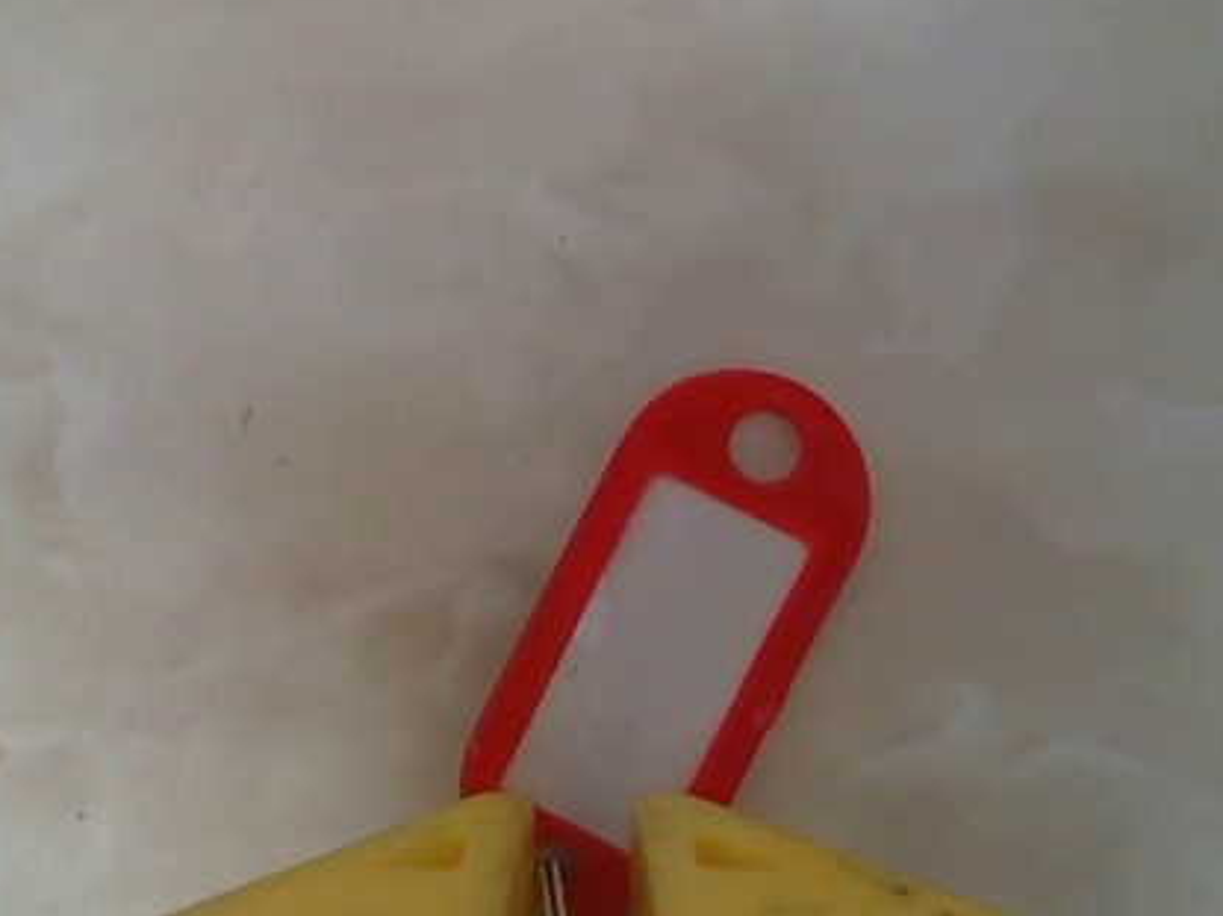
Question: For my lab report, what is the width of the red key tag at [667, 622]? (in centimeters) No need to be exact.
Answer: About 2 cm, judging by the image.

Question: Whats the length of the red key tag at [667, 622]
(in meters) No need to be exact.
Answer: Around 0.04 m, longest side.

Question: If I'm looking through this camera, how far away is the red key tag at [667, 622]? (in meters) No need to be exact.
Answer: I'd say 0.10 m.

